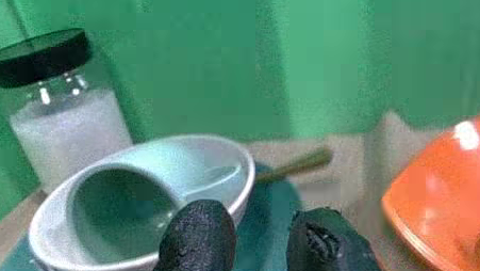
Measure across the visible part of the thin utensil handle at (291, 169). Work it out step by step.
Real size ~ 5.8 cm
Opposite edges: (261, 183), (331, 152)
Size in pixels = sqrt((331 - 261)**2 + (183 - 152)**2) = 77 px
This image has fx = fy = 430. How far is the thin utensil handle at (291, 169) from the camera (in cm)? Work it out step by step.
Depth = focal length * real size / size in pixels = 430 * 5.8 / 77 = 32.4 cm
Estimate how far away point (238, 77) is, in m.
0.428
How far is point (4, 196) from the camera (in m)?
0.432
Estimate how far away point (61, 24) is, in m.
0.438
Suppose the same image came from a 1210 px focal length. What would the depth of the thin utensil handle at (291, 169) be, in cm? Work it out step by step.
Depth = focal length * real size / size in pixels = 1210 * 5.8 / 77 = 91.1 cm
